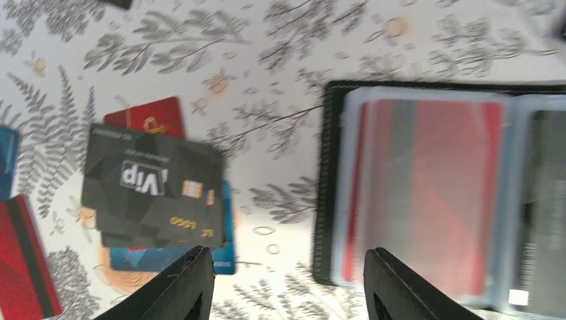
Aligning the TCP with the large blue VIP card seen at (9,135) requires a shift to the left.
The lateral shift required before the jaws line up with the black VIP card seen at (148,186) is 3.3 in to the left.
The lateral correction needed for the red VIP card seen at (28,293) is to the left.
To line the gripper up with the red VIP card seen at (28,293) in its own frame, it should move 7.1 in to the left and 3.8 in down.
